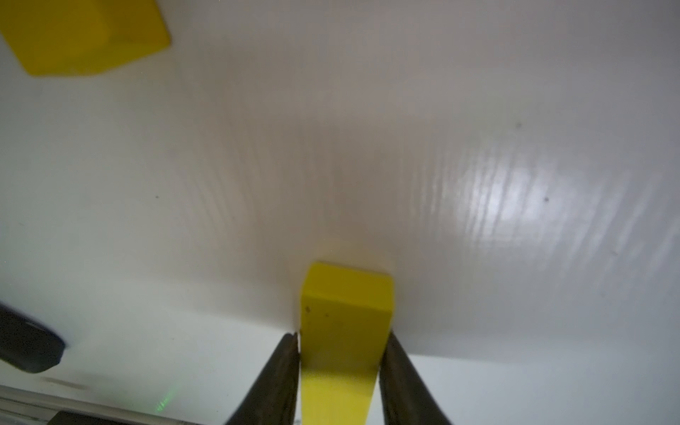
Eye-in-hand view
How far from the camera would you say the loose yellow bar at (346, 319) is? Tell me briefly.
Maybe 7.3 centimetres.
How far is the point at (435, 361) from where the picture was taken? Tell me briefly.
The depth is 9.6 centimetres.
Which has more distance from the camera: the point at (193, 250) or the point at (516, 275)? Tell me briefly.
Looks like the point at (193, 250).
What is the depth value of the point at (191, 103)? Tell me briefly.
6.6 centimetres or so.
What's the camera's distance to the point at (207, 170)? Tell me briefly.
It's about 7.4 centimetres away.
